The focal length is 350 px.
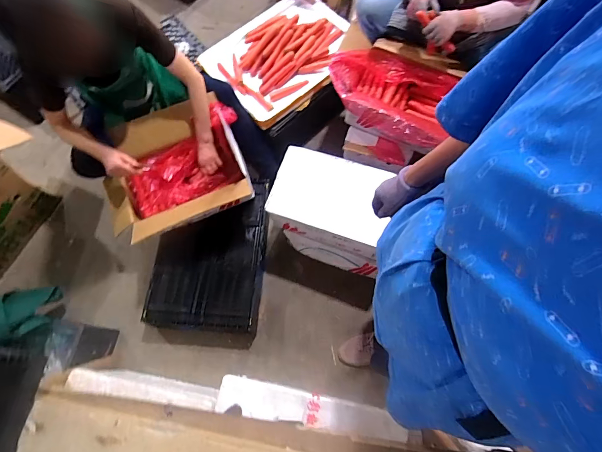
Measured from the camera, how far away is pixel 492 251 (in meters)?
0.25

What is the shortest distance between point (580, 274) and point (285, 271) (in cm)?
113.2

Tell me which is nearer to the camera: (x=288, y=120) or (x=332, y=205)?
(x=332, y=205)

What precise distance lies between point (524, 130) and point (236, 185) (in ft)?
3.20

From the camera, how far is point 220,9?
5.711 feet

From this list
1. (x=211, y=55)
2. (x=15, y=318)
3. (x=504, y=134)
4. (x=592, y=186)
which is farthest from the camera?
(x=211, y=55)

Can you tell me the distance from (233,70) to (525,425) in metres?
1.42

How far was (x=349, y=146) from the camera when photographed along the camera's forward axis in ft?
4.17

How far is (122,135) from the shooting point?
1.16m

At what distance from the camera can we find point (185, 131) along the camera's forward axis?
1232 millimetres

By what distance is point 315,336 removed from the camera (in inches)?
48.41

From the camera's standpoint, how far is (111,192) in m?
1.21

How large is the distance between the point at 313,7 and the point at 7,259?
158.3 cm

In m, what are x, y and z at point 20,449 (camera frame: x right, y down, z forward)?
(-0.437, 0.347, 0.539)

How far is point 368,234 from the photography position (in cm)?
104.7

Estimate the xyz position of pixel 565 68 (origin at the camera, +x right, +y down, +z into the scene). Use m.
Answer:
(0.175, -0.104, 0.229)

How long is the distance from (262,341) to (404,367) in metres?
0.84

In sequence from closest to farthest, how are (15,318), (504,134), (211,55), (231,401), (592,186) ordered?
(592,186)
(504,134)
(231,401)
(15,318)
(211,55)

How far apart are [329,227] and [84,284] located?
100.8 centimetres

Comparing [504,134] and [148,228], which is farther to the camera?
[148,228]

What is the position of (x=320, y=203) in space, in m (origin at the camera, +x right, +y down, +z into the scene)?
(0.063, -0.071, 1.108)

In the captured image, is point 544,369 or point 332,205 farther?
point 332,205

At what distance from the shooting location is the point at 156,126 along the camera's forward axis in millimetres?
1187
